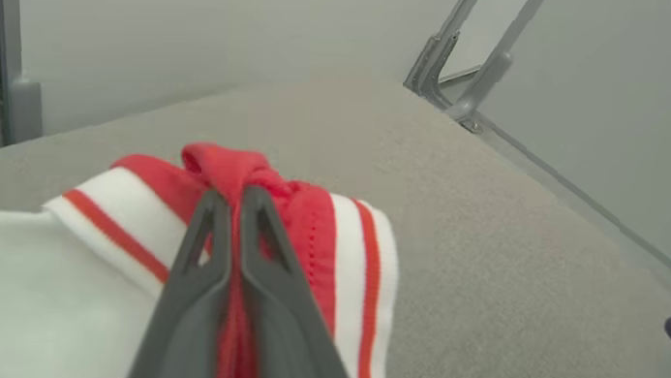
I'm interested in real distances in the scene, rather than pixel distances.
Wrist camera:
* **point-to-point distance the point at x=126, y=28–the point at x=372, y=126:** 36cm
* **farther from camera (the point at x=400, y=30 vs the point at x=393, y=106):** The point at x=400, y=30
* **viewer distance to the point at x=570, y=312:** 44cm
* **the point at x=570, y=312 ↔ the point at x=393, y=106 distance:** 28cm
